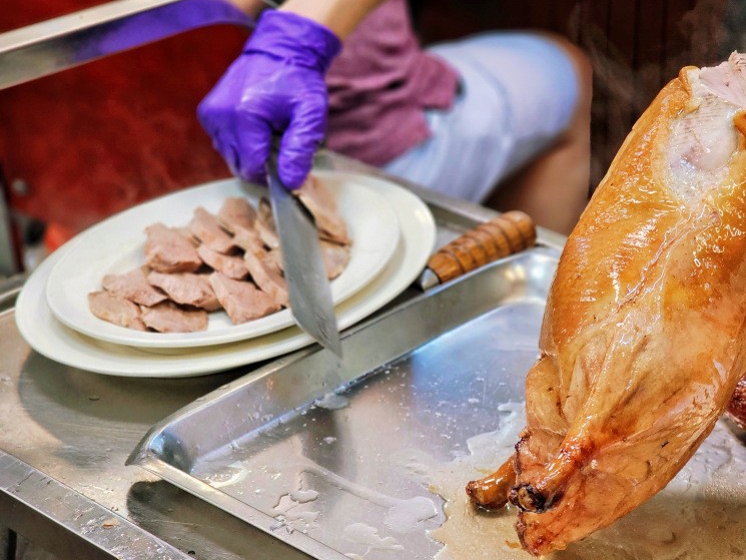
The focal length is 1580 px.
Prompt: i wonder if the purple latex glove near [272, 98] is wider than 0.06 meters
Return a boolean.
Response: true

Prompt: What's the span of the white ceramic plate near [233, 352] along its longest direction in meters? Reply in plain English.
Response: The maximum extent of the white ceramic plate near [233, 352] is roughly 0.29 meters.

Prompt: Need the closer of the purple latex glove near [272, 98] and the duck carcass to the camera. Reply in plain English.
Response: Out of the purple latex glove near [272, 98] and the duck carcass, closest to the camera is the duck carcass.

